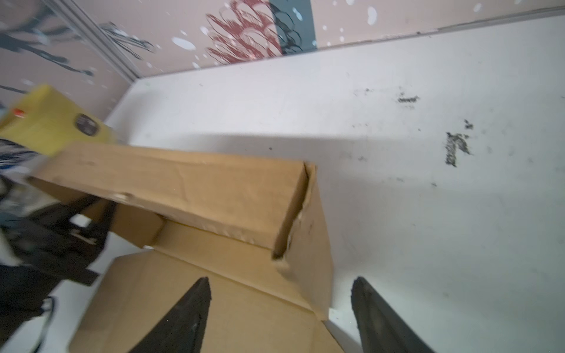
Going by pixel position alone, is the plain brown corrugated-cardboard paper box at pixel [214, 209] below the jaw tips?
no
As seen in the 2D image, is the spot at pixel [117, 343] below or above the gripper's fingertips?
below
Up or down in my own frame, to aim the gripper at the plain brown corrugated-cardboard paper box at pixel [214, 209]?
up
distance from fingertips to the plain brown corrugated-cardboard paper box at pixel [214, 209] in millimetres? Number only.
47
